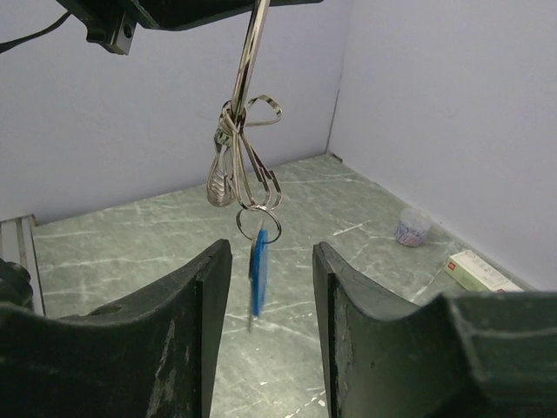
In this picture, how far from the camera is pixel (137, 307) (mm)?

The depth is 78 mm.

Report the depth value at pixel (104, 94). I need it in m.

It's 0.586 m away.

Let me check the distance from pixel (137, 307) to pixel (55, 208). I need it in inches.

The distance is about 27.1 in.

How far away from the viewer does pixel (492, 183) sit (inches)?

I'd estimate 25.5 in.

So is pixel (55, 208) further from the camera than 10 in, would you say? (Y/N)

Y

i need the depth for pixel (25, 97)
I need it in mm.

About 524 mm.

